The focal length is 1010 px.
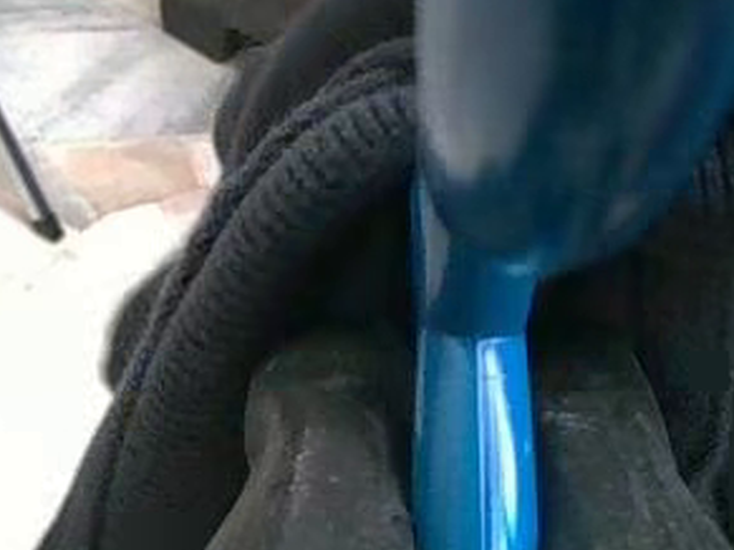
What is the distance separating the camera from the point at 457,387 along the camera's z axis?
6.9 cm

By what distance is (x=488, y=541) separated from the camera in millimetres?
64

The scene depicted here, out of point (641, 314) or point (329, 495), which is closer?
point (329, 495)

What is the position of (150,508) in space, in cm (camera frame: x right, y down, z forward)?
(-2.2, 2.4, 10.1)

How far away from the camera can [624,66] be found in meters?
0.066

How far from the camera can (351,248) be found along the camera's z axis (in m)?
0.087

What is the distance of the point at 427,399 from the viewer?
7.1cm

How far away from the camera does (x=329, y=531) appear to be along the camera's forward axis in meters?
0.062

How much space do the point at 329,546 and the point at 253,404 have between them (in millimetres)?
26

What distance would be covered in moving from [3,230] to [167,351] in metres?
1.126

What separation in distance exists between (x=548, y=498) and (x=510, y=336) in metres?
0.012

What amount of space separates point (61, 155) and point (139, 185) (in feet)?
0.347

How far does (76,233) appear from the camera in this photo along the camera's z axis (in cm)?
117.5

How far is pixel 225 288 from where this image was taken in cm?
8.9

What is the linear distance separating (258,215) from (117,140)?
4.220ft

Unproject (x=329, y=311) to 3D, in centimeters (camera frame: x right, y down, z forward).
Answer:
(-0.3, 0.3, 9.0)

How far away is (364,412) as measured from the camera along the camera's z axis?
0.076 m

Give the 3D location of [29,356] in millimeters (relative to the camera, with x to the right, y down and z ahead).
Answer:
(-345, 85, 1029)
